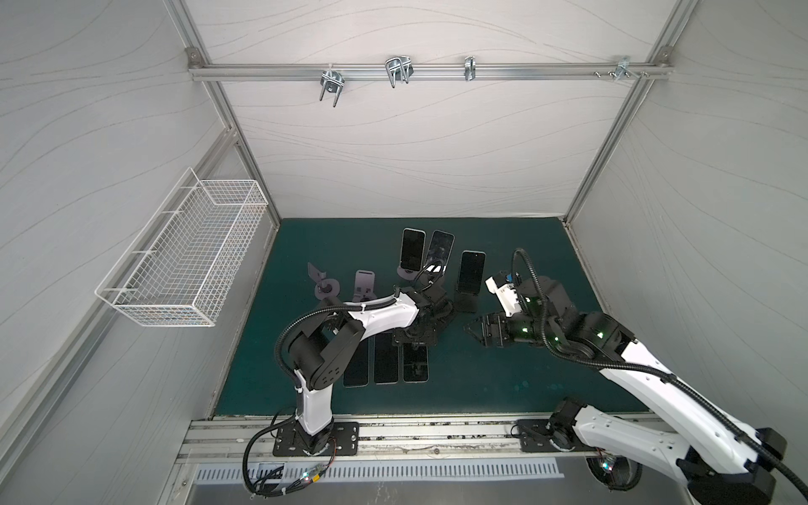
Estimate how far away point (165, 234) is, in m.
0.665
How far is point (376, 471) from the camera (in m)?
0.715
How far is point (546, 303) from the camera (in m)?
0.504
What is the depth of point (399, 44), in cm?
79.7
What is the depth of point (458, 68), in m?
0.804
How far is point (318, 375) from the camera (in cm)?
47.4
